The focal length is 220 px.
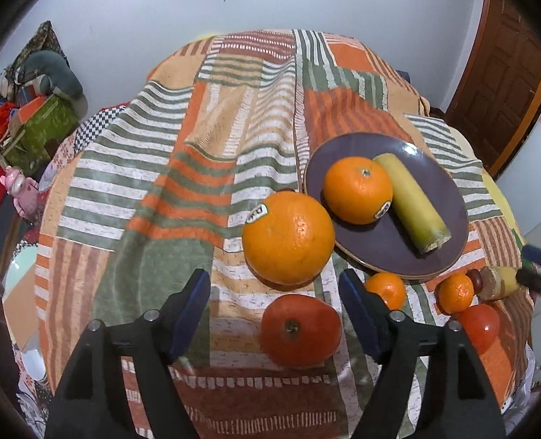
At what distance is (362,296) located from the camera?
0.283 feet

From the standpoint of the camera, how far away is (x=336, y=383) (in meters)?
0.113

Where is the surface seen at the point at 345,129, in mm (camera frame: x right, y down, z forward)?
(105, -127, 273)

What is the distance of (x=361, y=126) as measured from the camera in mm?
276

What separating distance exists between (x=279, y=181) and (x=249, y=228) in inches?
3.51

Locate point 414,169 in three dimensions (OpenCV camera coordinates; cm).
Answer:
(17.9, -6.1, 22.2)

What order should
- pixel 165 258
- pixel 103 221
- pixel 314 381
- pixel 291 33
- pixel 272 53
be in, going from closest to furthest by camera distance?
pixel 314 381
pixel 165 258
pixel 103 221
pixel 272 53
pixel 291 33

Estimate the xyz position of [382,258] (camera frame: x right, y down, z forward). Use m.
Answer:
(0.093, 0.033, 0.161)

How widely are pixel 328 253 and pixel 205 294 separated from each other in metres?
0.085

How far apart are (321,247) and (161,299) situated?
0.123 meters

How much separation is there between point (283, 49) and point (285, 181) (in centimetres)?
41.1

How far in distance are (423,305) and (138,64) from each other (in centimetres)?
150.3

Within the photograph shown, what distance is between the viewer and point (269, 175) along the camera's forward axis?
0.210m

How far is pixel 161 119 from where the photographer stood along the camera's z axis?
268mm

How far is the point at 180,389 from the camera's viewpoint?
0.106 metres

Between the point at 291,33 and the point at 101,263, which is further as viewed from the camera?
the point at 291,33

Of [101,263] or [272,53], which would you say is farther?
[272,53]

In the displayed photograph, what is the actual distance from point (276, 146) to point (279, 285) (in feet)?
0.487

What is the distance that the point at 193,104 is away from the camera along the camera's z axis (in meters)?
0.296

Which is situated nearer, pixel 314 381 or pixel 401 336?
pixel 401 336

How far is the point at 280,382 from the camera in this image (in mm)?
115

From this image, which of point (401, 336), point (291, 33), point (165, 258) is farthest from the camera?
point (291, 33)

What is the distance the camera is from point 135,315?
0.130 metres
